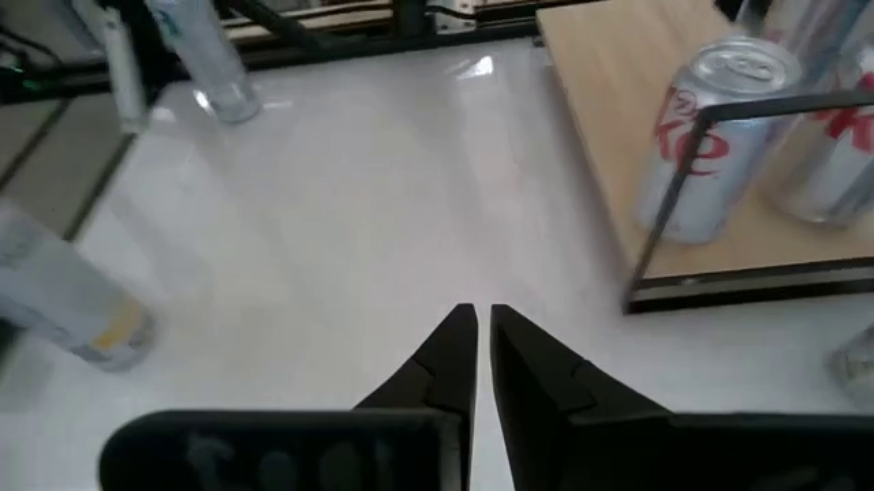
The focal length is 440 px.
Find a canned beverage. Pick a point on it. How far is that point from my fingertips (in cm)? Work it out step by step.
Where the fingertips would meet: pixel (485, 322), depth: about 10.9 cm
Canned beverage: pixel (64, 304), depth: about 29.5 cm
Forward = object depth - fingertip depth = 29.5 - 10.9 = 18.6 cm
Right of the fingertips: about -26.6 cm
Down from the fingertips: about 2.1 cm
Straight-line distance = sqrt(forward^2 + right^2 + down^2) = sqrt(18.6^2 + (-26.6)^2 + 2.1^2) = 32.5 cm
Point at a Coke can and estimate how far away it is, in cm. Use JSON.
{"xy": [821, 184], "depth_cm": 28.6}
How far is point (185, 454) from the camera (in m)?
0.033
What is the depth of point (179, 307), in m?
0.388
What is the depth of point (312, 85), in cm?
58.8
